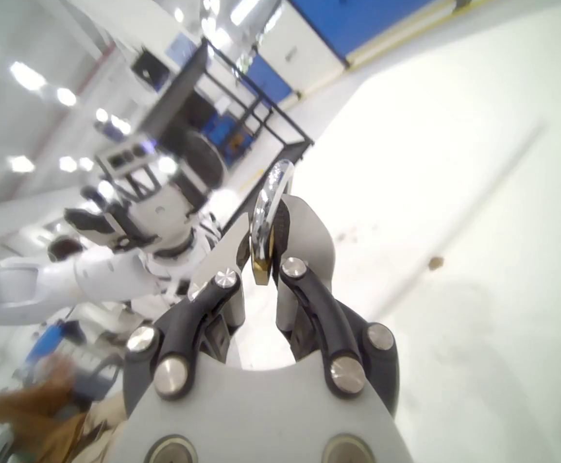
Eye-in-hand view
<question>what's the gap in depth from pixel column 477, row 39 to pixel column 27, row 8
Give it in centimeters. Return JSON.</question>
<answer>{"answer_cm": 162.9}</answer>
<question>How much distance separates the camera from the steel shackle at pixel column 271, row 195 (centimeters)? Return JSON.</question>
<answer>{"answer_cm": 10.3}</answer>
<question>depth of pixel column 497, row 6
Give it in centimeters. Return JSON.</question>
<answer>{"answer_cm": 118.4}</answer>
<question>Could you estimate how far pixel column 167, row 365 is from the camera (centimeters)? Return JSON.</question>
<answer>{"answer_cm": 5.9}</answer>
<question>Determine the distance from the steel shackle at pixel column 271, row 195 to pixel column 497, row 6. Give it in centimeters. Return JSON.</question>
<answer>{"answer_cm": 213.0}</answer>
<question>From the viewpoint of this shot, is pixel column 306, row 296 under 13 cm away? Return JSON.</question>
<answer>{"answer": true}</answer>
